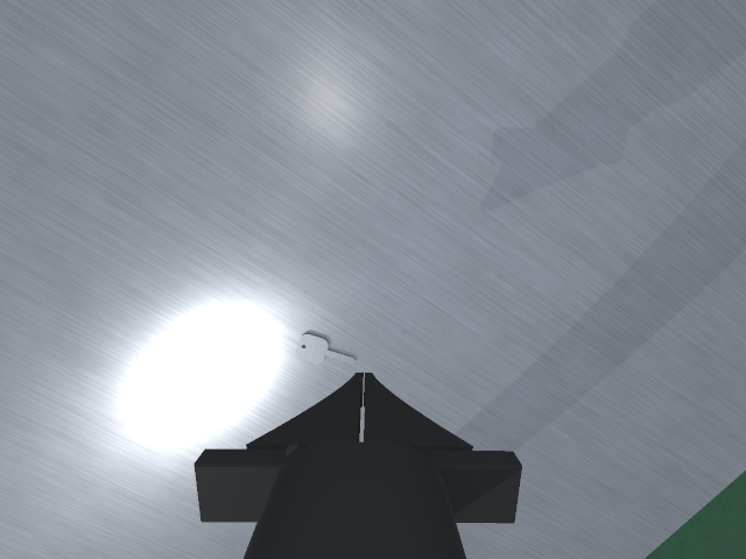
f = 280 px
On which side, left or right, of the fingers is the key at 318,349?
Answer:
From the hand's current position, the key at 318,349 is to the left.
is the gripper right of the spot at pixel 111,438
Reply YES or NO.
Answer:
YES
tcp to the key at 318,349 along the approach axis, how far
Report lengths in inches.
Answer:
Only counting the approach direction, the key at 318,349 is forward of the fingertip plane by 4.8in.
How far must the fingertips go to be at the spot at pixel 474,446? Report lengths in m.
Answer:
Straight-line range from the fingertips to the spot at pixel 474,446: 0.230m.
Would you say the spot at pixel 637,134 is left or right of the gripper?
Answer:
For alignment with the spot at pixel 637,134, the direction of travel is right.
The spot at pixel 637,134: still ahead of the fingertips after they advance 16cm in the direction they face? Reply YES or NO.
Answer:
NO
